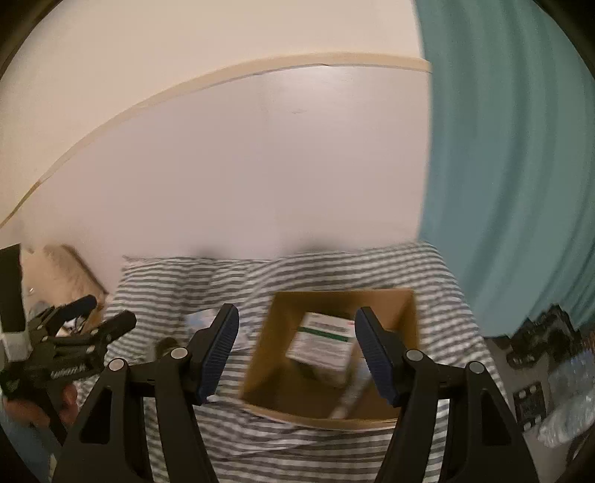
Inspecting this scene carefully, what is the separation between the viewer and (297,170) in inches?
17.05

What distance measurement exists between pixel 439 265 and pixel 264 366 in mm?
399

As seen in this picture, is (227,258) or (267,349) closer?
(267,349)

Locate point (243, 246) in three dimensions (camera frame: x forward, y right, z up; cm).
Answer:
(54.9, -13.3, 0.5)

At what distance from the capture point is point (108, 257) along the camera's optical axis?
610 millimetres

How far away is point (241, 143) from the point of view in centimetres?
40.1

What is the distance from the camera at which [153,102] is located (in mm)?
336

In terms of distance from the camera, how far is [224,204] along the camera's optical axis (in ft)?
1.591

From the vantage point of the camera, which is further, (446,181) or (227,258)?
(227,258)

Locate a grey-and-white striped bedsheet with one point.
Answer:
(297, 453)

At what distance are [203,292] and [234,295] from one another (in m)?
0.080

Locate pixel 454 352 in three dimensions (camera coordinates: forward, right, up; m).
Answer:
(0.283, 0.257, -0.170)

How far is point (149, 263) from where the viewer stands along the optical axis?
21.22 inches

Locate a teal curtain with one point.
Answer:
(513,167)

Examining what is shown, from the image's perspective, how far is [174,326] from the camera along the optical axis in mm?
442

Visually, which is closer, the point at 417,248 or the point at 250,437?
the point at 250,437

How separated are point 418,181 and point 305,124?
26.0 cm

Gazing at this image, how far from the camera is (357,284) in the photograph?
1.423ft

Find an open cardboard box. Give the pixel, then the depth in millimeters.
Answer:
(394, 301), 310 millimeters

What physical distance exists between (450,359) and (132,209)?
0.779m
